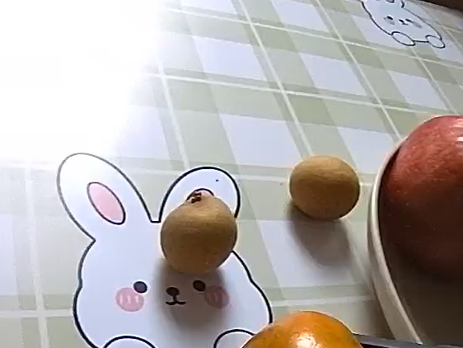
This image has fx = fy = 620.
Q1. If columns are counted from the image's left edge, is the small brown fruit near [199, 233]'s column number minus the red apple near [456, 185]'s positive or negative?
A1. negative

Q2. Swiping on a touchscreen showing this image from the small brown fruit near [199, 233] straight over to the red apple, would the swipe go left or right?
A2. right

Q3. Which of the small brown fruit near [199, 233] or the red apple would need the larger backdrop to be photographed in full?
A3. the red apple

